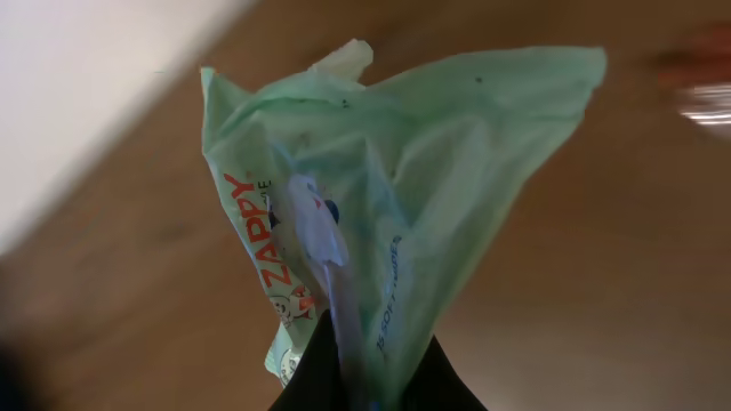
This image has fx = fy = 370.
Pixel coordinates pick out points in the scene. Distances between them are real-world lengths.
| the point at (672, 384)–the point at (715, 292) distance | 5 cm |
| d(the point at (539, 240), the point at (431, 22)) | 14 cm |
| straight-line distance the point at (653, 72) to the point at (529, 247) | 11 cm |
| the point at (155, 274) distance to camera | 26 cm |
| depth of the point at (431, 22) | 22 cm |
